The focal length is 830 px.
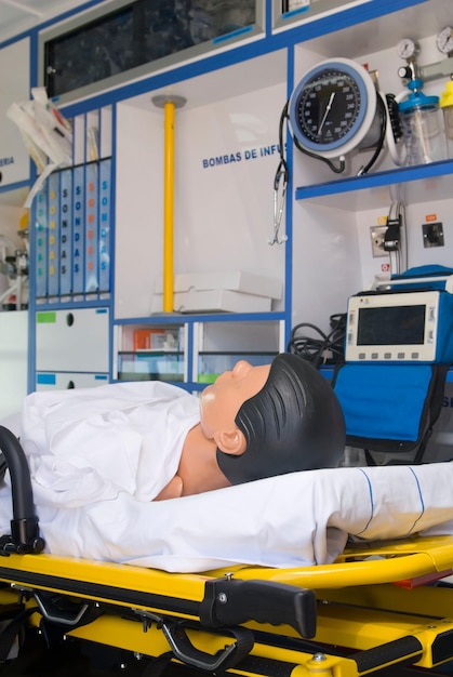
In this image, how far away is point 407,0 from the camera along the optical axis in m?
2.58

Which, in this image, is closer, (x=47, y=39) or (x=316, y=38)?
(x=316, y=38)

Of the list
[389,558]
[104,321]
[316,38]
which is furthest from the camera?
[104,321]

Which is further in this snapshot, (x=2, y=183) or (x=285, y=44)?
(x=2, y=183)

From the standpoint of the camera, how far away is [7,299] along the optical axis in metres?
4.37

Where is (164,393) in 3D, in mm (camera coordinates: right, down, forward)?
(-149, 132, 1997)

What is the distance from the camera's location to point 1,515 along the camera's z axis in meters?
1.62

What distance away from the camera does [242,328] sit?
3.40 m

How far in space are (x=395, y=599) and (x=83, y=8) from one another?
10.1 feet

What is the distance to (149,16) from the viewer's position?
351cm

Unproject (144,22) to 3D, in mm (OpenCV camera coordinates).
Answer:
(-349, -1345, 3518)

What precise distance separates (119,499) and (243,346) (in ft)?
6.52

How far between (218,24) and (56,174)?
1076mm

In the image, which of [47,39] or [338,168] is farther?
[47,39]

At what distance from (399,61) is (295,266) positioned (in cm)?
84

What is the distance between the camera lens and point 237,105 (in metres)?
3.48

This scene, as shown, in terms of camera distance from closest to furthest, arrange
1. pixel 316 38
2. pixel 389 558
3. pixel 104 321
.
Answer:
pixel 389 558
pixel 316 38
pixel 104 321

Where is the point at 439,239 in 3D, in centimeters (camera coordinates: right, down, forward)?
(75, -35, 291)

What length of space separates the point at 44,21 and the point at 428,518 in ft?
11.0

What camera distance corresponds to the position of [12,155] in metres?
4.10

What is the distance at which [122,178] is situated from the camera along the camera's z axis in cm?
355

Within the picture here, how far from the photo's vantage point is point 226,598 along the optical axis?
1.17 metres

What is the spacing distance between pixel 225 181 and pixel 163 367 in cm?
84
